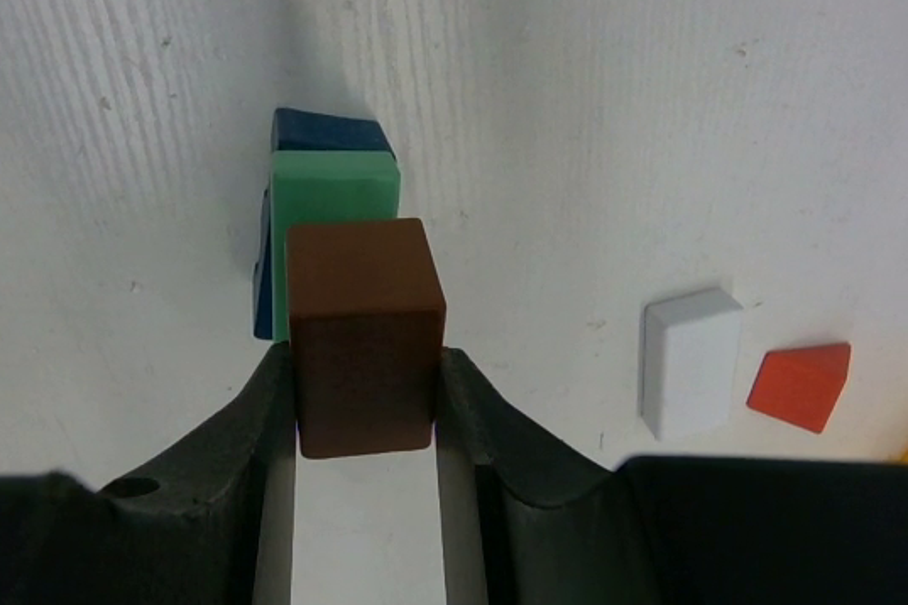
Which direction, right or left, would a camera pan that heads away from the blue block at pixel (x=296, y=129)?
right
Once the picture is rotated 180 degrees, which would have the larger top-origin y pixel value, the blue block at pixel (x=296, y=129) or the reddish-brown block at pixel (x=364, y=289)?
the blue block
Moving straight from the camera at a steady speed, which of the green block at pixel (x=320, y=186) or the white block at pixel (x=692, y=332) would be reached sooner?
the green block
If rows were numbered upward starting from the bottom edge, which of the reddish-brown block at pixel (x=364, y=289) or the green block at pixel (x=320, y=186) would be in a lower-numbered row?
the reddish-brown block
If the blue block at pixel (x=296, y=129) were shoved to the right across the picture, would it head toward the middle or the edge?
the middle
For someone standing behind the camera and facing the same way, is the reddish-brown block at pixel (x=364, y=289) to their right or left of the white block at pixel (x=692, y=332)?
left
